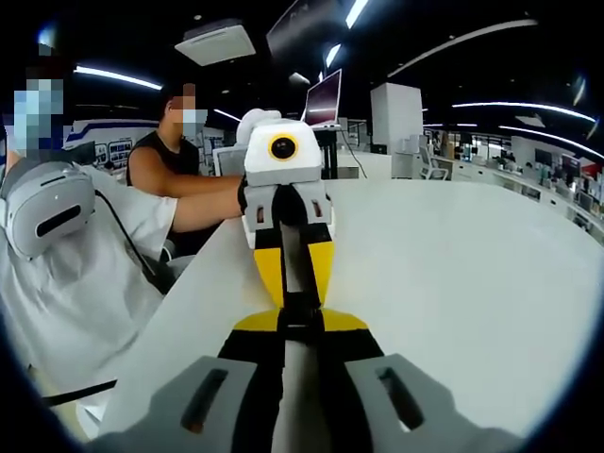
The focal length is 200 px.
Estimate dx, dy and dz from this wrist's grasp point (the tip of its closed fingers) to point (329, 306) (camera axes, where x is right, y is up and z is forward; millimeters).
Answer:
(10, -3, 8)

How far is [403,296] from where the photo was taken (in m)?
0.13

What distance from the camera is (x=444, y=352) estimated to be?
0.258 feet

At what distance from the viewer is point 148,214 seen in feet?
1.01

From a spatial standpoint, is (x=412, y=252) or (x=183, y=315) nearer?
(x=183, y=315)

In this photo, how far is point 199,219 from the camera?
0.34 m

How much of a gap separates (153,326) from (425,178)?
11.373ft

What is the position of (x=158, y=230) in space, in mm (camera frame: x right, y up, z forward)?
(-283, -9, 321)

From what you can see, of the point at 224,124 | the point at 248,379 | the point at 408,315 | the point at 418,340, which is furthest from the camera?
the point at 224,124

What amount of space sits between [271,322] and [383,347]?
68mm

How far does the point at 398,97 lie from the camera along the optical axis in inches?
138.24

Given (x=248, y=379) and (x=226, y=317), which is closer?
(x=248, y=379)

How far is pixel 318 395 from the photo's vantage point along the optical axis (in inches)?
2.85

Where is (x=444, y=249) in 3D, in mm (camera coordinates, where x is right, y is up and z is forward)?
(164, -27, 185)

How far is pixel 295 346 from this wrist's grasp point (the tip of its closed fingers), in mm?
32

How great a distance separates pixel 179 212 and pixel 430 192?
57.5 centimetres

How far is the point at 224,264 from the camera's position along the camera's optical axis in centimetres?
19.4

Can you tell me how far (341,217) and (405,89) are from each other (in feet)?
16.66

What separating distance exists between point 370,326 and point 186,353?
122 millimetres

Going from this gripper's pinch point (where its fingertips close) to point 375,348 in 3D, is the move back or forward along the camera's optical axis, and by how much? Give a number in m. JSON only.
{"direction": "back", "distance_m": 0.060}

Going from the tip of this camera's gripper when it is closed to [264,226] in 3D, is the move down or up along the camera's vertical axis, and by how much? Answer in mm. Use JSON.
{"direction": "up", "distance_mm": 55}

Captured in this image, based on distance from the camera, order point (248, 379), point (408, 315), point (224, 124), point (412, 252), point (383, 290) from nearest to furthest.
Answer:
point (248, 379) → point (408, 315) → point (383, 290) → point (412, 252) → point (224, 124)

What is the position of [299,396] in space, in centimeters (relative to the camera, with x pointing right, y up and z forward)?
(-0.1, -8.6, 7.2)

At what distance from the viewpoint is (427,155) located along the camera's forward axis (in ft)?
8.56

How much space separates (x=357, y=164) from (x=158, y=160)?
5.893ft

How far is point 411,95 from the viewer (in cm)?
343.3

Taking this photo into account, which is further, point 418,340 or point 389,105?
point 389,105
